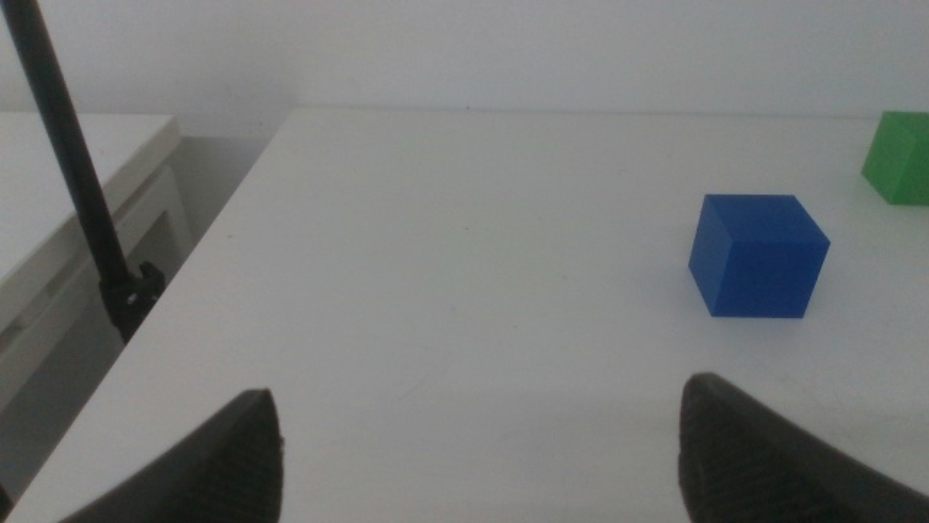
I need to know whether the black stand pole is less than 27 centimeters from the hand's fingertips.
Nope.
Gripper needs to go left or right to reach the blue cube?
right
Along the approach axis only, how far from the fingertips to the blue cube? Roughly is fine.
Close to 21 centimeters.
